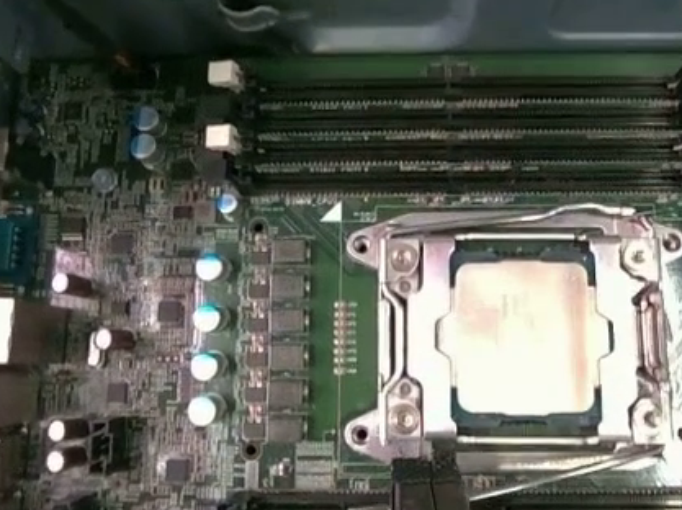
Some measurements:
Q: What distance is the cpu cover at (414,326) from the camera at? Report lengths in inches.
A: That's 7.4in.
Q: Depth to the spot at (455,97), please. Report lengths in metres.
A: Looks like 0.201m.
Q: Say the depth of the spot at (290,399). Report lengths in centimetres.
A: About 18.6cm from the camera.
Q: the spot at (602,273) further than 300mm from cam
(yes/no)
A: no
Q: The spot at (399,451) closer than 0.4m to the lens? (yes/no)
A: yes
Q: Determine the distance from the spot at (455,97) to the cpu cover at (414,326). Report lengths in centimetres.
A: Around 7.3cm.
